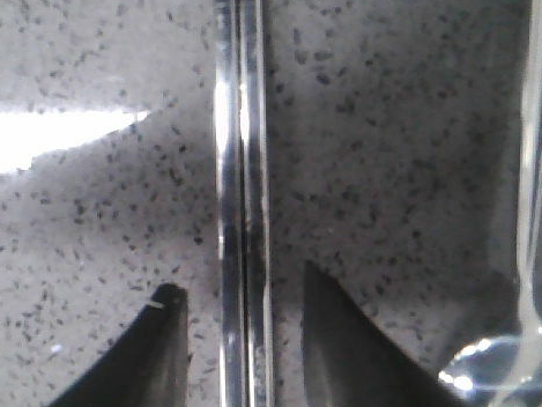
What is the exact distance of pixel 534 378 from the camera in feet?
0.52

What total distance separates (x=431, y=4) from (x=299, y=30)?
29 millimetres

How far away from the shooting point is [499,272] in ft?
0.49

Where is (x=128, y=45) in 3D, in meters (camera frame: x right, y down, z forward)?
(-0.031, -0.035, 0.122)

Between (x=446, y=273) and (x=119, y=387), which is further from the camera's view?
(x=446, y=273)

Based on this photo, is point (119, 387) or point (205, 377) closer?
point (119, 387)

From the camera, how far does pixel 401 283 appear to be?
14.8 centimetres

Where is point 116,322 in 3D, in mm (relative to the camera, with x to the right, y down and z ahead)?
(-39, 30, 145)

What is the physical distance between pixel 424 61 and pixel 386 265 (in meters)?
0.05

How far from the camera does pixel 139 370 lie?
0.267 ft

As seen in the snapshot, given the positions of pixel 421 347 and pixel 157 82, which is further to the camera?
pixel 421 347

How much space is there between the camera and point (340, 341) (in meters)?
0.09

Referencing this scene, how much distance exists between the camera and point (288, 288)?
0.479 feet

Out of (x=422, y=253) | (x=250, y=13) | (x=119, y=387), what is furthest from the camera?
(x=422, y=253)

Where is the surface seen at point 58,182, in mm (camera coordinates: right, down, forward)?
(-50, -5, 131)

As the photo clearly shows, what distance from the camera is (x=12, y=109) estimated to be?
0.12 m

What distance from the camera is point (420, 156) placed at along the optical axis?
13.7cm

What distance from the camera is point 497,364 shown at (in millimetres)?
156

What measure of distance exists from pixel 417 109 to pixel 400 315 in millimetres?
53

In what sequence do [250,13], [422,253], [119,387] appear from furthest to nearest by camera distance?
[422,253], [250,13], [119,387]

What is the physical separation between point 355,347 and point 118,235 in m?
0.07

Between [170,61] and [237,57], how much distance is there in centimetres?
1.5

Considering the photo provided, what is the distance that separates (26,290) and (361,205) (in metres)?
0.09
